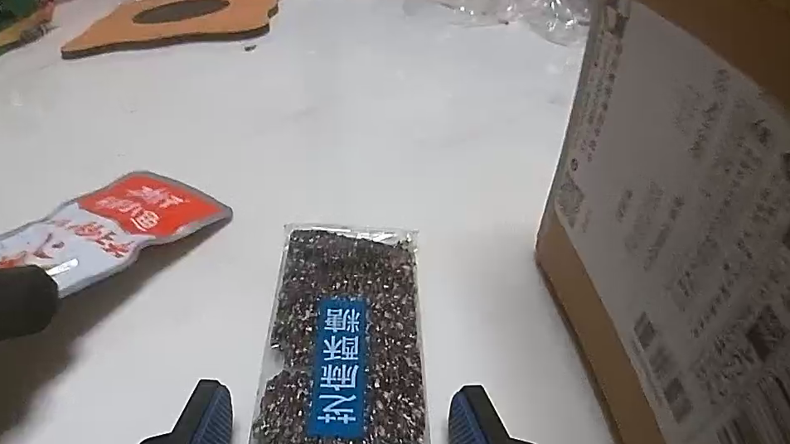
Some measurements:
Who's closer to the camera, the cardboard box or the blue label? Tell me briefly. The cardboard box sits closer.
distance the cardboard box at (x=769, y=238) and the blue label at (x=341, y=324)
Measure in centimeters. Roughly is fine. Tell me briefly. Estimated: 11 centimeters.
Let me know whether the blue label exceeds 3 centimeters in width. No
